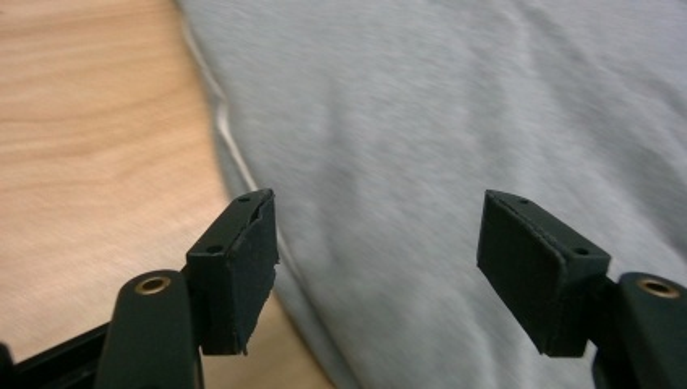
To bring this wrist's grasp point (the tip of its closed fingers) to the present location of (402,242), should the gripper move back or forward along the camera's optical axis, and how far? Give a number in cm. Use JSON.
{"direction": "forward", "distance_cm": 3.7}

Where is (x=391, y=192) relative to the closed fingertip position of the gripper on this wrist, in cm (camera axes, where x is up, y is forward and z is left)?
(0.9, 4.7, -1.2)

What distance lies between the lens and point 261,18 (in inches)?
7.80

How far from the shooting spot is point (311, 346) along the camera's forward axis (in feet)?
0.412

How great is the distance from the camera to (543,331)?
0.073m

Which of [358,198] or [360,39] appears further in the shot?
[360,39]

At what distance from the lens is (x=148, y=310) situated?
0.059m

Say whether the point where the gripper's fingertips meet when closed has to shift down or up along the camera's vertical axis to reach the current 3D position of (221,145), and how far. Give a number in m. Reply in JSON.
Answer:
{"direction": "up", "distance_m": 0.030}

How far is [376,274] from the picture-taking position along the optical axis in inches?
5.58

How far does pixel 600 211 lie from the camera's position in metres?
0.179

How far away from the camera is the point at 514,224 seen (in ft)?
0.272

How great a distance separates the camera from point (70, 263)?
0.403 feet

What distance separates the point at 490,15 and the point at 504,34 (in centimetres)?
2.0

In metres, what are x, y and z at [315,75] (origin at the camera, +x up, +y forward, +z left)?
(0.063, 0.186, 0.015)

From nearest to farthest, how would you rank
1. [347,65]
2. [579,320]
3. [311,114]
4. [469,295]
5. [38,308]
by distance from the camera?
[579,320], [38,308], [469,295], [311,114], [347,65]

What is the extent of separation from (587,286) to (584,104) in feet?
0.639

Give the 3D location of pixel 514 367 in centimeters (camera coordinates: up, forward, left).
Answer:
(-6.6, 13.5, -6.6)

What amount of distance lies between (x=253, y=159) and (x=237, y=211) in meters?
0.074

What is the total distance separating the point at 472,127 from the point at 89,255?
183 millimetres

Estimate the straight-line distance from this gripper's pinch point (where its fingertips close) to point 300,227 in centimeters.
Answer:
4.2

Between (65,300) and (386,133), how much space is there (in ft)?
0.476

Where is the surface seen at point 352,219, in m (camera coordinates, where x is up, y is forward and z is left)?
(-0.011, 0.151, -0.004)

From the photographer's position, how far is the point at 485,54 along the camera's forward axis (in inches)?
8.70

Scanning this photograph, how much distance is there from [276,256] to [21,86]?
0.146 m

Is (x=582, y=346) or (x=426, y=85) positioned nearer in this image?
(x=582, y=346)

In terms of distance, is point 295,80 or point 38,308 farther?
point 295,80

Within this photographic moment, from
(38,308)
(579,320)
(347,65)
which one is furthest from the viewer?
(347,65)
